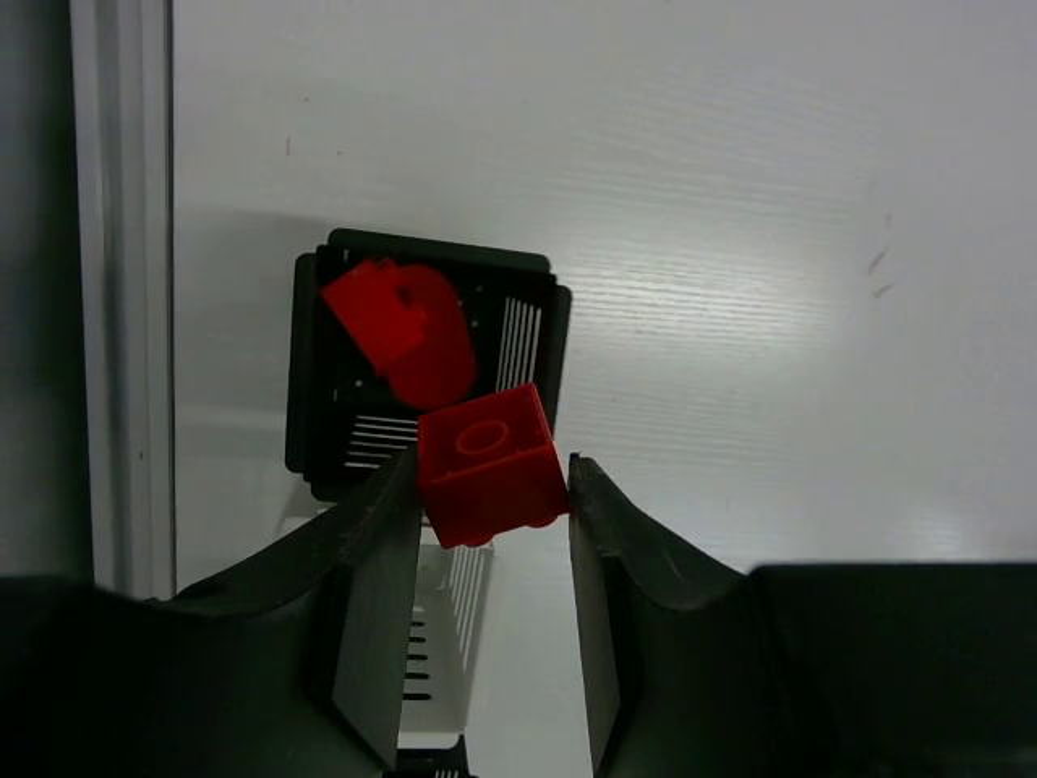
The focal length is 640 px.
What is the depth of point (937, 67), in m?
0.322
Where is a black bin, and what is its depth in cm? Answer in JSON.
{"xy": [347, 422], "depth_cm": 26.9}
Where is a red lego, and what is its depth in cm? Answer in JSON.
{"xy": [491, 478], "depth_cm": 13.4}
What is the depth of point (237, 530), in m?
0.306
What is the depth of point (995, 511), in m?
0.394
